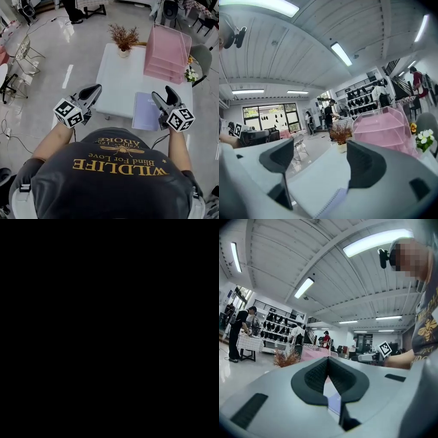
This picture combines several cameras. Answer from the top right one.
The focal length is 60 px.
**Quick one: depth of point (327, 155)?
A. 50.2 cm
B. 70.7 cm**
A

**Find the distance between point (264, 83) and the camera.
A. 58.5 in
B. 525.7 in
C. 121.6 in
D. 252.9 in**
A

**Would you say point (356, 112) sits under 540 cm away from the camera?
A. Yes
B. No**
A

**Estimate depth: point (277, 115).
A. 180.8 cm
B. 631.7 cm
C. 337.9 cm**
C

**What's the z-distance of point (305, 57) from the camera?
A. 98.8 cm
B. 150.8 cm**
B

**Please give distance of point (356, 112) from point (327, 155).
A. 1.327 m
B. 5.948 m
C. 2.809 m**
C

